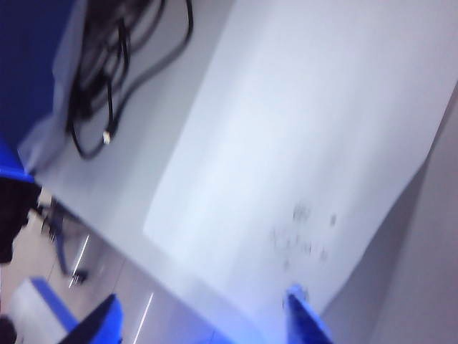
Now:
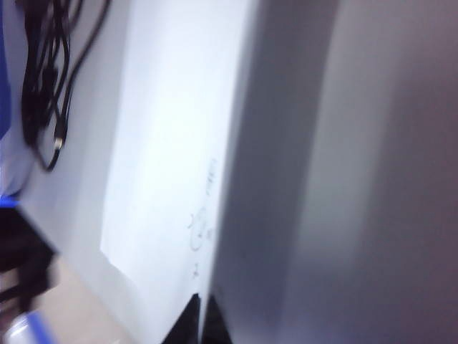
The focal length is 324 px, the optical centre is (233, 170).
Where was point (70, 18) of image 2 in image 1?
[135, 38]
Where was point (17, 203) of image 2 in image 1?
[35, 178]
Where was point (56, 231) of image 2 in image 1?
[89, 211]
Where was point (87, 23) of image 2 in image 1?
[156, 50]
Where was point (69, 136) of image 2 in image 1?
[118, 135]
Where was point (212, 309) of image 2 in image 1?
on the gripper
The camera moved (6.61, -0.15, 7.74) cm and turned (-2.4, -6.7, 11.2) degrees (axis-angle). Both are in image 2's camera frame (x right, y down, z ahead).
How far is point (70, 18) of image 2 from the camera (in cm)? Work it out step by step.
In image 1: (135, 38)
Lens distortion: small
Without the rotation = (135, 38) rotated by (2.4, 6.7, -11.2) degrees = (149, 44)
Parallax in x = 149 - 70 = 79 px
Pixels from centre = 149 - 233 = -84 px
Depth = (focal length * move right - pixels from centre * move ahead) / parallax = (324 * 6.61 - (-84) * 7.74) / 79 = (2141.64 - (-650.16)) / 79 = 2791.8 / 79 = 35.3 cm
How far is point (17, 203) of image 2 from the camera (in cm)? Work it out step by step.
In image 1: (35, 178)
Lens distortion: small
Without the rotation = (35, 178) rotated by (2.4, 6.7, -11.2) degrees = (88, 197)
Parallax in x = 88 - 17 = 71 px
Pixels from centre = 88 - 233 = -145 px
Depth = (focal length * move right - pixels from centre * move ahead) / parallax = (324 * 6.61 - (-145) * 7.74) / 71 = (2141.64 - (-1122.3)) / 71 = 3263.94 / 71 = 46.0 cm
